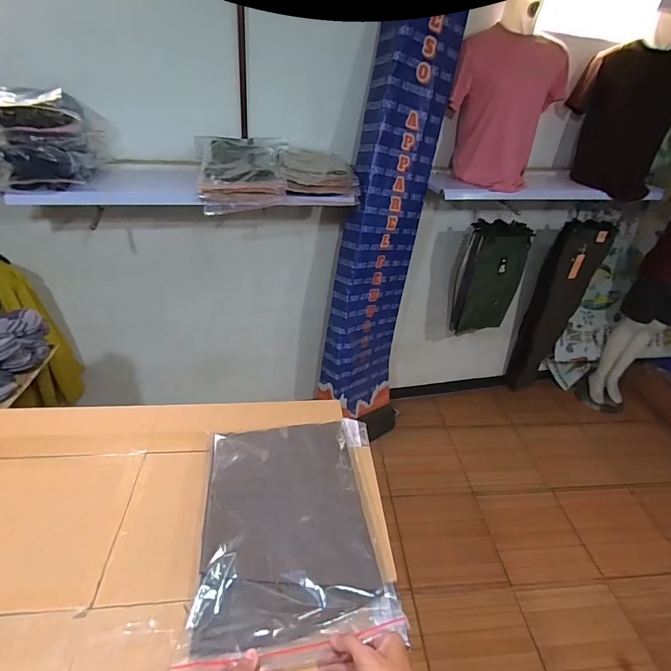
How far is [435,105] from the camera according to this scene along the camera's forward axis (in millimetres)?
1471

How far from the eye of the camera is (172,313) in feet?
6.035

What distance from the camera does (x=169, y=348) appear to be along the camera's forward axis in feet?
6.124

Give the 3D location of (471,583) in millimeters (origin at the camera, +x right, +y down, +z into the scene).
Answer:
(523, 957, 1473)

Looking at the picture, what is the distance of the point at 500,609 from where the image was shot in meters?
1.412

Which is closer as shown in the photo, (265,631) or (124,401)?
(265,631)

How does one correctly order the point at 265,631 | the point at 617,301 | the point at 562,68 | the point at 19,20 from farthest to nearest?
the point at 617,301 → the point at 562,68 → the point at 19,20 → the point at 265,631

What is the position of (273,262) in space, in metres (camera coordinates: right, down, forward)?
(-0.297, -0.351, 1.829)

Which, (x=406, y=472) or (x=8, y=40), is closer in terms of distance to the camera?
(x=8, y=40)

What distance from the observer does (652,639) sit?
4.429 feet

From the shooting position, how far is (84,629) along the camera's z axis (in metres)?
0.502

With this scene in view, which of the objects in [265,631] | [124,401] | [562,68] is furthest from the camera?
[124,401]

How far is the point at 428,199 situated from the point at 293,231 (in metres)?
0.675

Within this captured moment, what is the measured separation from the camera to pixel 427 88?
142.8 centimetres

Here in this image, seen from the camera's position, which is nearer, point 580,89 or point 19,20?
point 19,20

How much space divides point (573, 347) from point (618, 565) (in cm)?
113.5

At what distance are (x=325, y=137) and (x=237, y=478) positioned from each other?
1.504m

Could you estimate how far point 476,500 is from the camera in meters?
1.750

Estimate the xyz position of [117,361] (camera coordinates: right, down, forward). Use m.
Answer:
(-1.039, 0.125, 1.823)

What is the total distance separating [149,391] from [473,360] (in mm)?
1737

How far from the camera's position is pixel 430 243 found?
76.88 inches

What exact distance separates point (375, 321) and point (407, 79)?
96.7 centimetres

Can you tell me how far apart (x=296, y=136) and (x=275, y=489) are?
1538 mm
